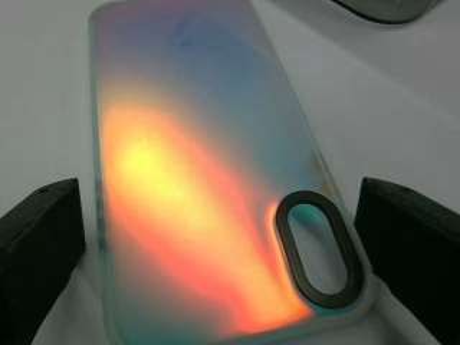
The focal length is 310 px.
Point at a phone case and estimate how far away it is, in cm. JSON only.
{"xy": [235, 268], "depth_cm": 9.6}
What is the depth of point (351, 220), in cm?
10.0
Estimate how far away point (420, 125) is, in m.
0.117
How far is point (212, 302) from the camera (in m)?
0.092
